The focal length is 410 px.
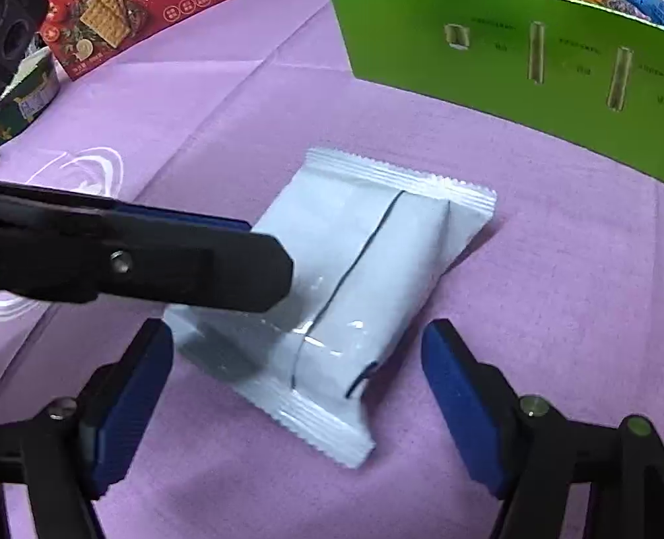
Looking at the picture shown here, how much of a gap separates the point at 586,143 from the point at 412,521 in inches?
6.37

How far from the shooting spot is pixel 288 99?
221 mm

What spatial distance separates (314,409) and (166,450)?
0.060 m

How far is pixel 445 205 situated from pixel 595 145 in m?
0.089

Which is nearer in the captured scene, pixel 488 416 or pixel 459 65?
pixel 488 416

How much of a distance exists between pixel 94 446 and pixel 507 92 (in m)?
0.193

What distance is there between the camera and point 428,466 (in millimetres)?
107

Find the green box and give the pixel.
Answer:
(577,89)

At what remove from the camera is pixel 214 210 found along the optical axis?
18.4 centimetres

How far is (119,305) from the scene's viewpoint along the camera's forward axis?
16.7 centimetres

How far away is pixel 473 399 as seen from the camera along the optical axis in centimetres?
8.4

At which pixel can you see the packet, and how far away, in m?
[379, 254], 0.118 m

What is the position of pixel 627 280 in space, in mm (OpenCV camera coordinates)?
(106, 7, 118)

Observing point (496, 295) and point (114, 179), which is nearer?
point (496, 295)

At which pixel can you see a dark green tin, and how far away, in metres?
[30,102], 0.322 metres

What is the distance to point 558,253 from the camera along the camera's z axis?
0.131 meters

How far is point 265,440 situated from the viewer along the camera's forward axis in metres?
0.122

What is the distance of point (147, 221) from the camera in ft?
0.265

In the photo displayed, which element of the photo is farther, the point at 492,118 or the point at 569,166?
the point at 492,118

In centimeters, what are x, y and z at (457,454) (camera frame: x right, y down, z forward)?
(3.8, 5.5, 10.7)
